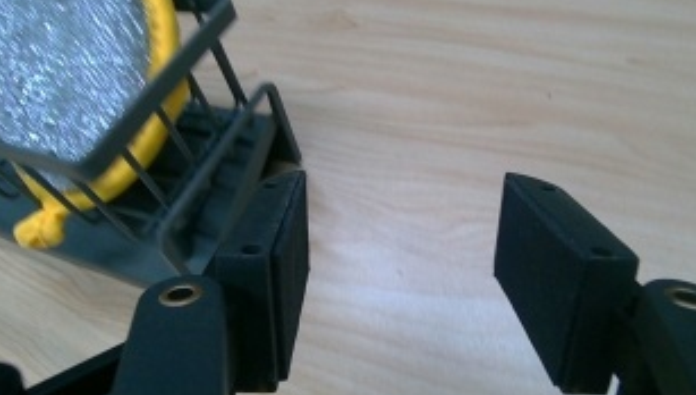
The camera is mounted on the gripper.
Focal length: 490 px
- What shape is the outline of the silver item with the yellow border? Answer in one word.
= Round
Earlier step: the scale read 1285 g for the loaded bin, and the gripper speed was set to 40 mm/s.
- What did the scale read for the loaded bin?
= 1285 g
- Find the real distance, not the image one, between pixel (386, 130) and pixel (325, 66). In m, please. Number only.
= 0.074
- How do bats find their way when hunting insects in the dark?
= Many bats use echolocation, making high-pitched calls and listening for the echoes.
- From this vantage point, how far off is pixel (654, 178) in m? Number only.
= 0.225
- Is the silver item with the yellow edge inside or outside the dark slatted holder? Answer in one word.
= Inside
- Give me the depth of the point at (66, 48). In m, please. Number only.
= 0.193
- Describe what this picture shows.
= Two black gripper fingers are open above a light wood surface, beside a dark rack holding a shiny silver item with a yellow edge.
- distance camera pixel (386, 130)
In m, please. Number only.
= 0.277
